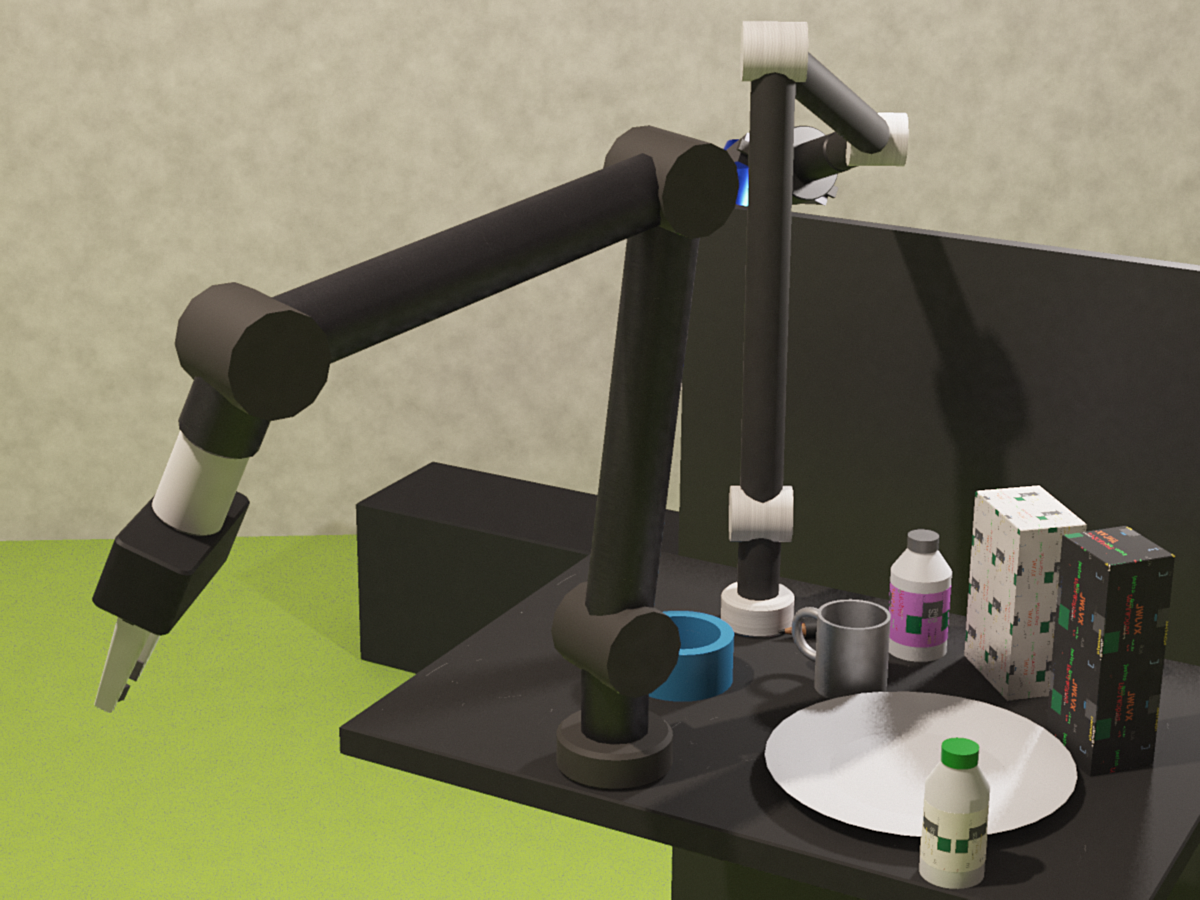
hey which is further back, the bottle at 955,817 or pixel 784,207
Pixel 784,207

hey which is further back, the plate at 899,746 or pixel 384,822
Pixel 384,822

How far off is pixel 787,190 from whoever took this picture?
2.11 m

